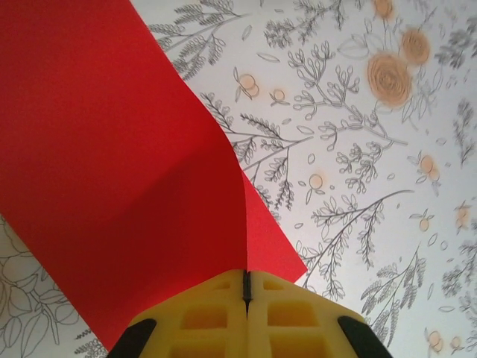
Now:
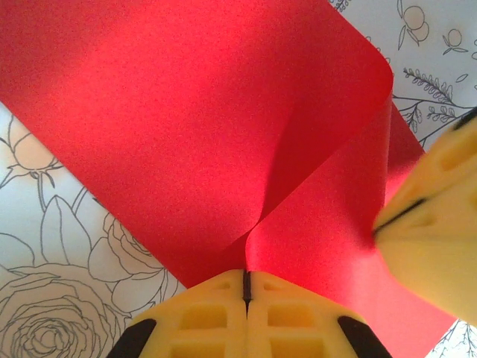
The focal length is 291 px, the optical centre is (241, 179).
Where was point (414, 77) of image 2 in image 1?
[249, 119]
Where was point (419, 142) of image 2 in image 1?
[254, 164]
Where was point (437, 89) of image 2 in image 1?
[267, 128]
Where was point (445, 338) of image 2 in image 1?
hidden
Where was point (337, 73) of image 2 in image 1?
[186, 116]
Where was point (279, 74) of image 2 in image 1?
[143, 116]
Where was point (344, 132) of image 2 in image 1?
[193, 155]
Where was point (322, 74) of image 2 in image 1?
[175, 116]
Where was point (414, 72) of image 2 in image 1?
[249, 116]
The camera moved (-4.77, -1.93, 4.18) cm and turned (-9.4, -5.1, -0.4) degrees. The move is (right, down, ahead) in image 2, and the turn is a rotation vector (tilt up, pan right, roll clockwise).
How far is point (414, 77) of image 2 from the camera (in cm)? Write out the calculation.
Same point in image 1: (249, 119)
Lens distortion: small
With the camera's turn undone = (249, 119) rotated by (9.4, 5.1, 0.4) degrees = (277, 67)
Shift in x = 277 - 414 = -137 px
Pixels from centre = 277 - 241 = 36 px
Depth = (focal length × move right - pixels from centre × move ahead) / shift = (291 × (-4.77) - 36 × 4.18) / (-137) = (-1388.07 - 150.48) / (-137) = -1538.55 / (-137) = 11.2 cm
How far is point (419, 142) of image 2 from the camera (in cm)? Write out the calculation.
Same point in image 1: (254, 164)
Lens distortion: small
With the camera's turn undone = (254, 164) rotated by (9.4, 5.1, 0.4) degrees = (281, 115)
Shift in x = 281 - 419 = -138 px
Pixels from centre = 281 - 241 = 40 px
Depth = (focal length × move right - pixels from centre × move ahead) / shift = (291 × (-4.77) - 40 × 4.18) / (-138) = (-1388.07 - 167.2) / (-138) = -1555.27 / (-138) = 11.3 cm
